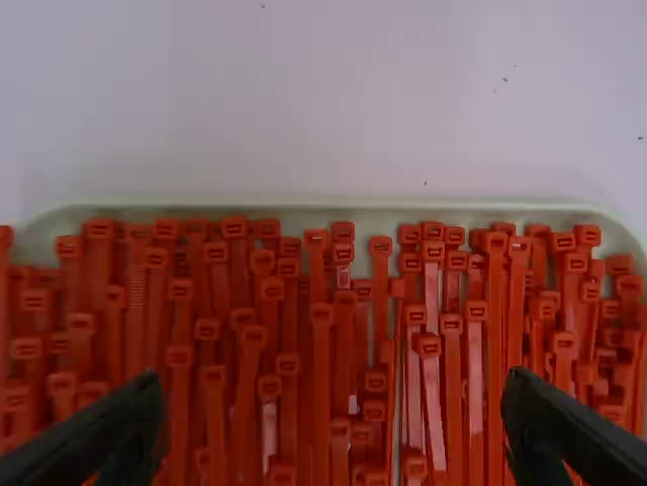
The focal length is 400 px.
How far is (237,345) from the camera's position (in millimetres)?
153

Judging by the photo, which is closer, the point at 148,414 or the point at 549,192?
the point at 148,414

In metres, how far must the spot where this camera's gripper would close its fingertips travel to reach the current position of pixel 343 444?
0.073

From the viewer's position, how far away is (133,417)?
0.081 metres

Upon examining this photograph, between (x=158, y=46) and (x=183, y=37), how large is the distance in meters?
0.011

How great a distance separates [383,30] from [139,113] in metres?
0.114

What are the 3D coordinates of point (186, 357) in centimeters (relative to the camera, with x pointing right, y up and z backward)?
(-5.5, -4.2, -14.9)

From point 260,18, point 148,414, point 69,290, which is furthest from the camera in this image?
point 260,18

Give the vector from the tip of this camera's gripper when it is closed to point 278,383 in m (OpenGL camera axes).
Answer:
(-0.021, -0.018, -0.057)

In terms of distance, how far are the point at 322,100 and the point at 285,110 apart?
0.056ft

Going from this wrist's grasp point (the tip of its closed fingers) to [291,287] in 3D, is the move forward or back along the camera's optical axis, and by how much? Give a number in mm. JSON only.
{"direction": "forward", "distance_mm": 63}

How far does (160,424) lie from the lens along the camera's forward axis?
95 mm

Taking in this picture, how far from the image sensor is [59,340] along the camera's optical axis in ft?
0.482

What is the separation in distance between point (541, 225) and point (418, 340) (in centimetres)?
7.5

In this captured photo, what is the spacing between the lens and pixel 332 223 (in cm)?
16.6

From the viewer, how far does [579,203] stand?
181 millimetres

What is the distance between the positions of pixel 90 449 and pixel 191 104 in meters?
0.140

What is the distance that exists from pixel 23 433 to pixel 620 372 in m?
0.231

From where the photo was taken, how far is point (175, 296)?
14.9 centimetres

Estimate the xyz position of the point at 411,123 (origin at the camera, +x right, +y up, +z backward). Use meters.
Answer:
(0.036, 0.056, -0.177)

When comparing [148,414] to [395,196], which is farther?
[395,196]

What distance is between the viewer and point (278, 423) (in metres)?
0.154

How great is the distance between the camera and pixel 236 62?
172mm

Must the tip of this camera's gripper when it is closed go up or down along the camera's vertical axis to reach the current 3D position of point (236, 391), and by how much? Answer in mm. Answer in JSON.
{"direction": "down", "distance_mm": 22}

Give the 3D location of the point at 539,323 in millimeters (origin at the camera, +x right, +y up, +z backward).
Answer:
(86, -32, -162)

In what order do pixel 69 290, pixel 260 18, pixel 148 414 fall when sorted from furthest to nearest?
pixel 260 18 → pixel 69 290 → pixel 148 414

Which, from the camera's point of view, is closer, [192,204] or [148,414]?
[148,414]
